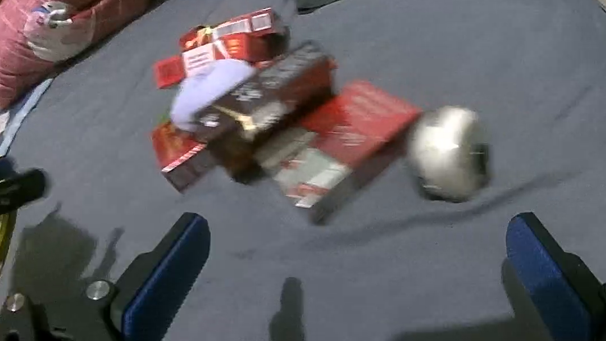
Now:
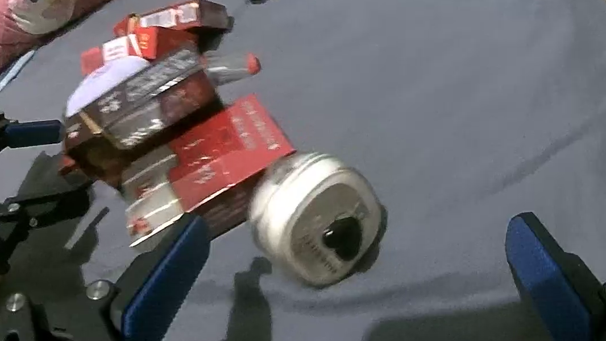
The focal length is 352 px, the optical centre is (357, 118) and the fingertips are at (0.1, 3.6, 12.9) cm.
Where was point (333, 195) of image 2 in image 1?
[473, 128]
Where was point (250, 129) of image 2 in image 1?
[374, 103]
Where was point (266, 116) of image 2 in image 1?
[383, 92]
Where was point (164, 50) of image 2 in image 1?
[251, 54]
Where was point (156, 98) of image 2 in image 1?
[292, 85]
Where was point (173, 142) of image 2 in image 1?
[301, 123]
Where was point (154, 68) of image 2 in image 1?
[283, 61]
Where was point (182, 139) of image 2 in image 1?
[309, 119]
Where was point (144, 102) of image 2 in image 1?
[282, 88]
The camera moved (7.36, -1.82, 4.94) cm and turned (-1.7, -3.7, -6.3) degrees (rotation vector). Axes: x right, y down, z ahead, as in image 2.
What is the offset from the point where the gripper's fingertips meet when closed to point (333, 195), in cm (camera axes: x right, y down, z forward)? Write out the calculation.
Same point in image 1: (473, 128)
Lens distortion: small
With the camera's turn undone = (473, 128) rotated by (1.7, 3.7, 6.3) degrees = (497, 132)
Disparity in x = 497 − 333 = 164 px
Pixels from centre = 497 − 357 = 140 px
Depth = (focal length × move right − pixels from centre × move ahead) / disparity = (352 × 7.36 − 140 × 4.94) / 164 = (2590.72 − 691.6) / 164 = 1899.12 / 164 = 11.6 cm
Right of the camera = (x − centre x) × depth / focal length = (333 − 357) × 11.6 / 352 = -0.8 cm
Down from the camera = (y − centre y) × depth / focal length = (195 − 118) × 11.6 / 352 = 2.5 cm
Offset = (right, down, depth) − fingertips = (-0.8, 2.5, 11.6) − (0.1, 3.6, 12.9) = (-0.9, -1.1, -1.3) cm
If I closed now, would that point be between the fingertips? maybe
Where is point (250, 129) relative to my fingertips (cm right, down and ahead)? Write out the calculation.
Same point in image 1: (374, 103)
Lens distortion: small
With the camera's turn undone = (374, 103) rotated by (1.7, 3.7, 6.3) degrees = (399, 96)
Disparity in x = 399 − 250 = 149 px
Pixels from centre = 399 − 357 = 42 px
Depth = (focal length × move right − pixels from centre × move ahead) / disparity = (352 × 7.36 − 42 × 4.94) / 149 = (2590.72 − 207.48) / 149 = 2383.24 / 149 = 16.0 cm
Right of the camera ≈ -5.1 cm
Down from the camera ≈ 0.5 cm
Offset = (right, down, depth) − fingertips = (-5.1, 0.5, 16.0) − (0.1, 3.6, 12.9) = (-5.2, -3.1, 3.1) cm
If I closed now, would that point be between the fingertips? no
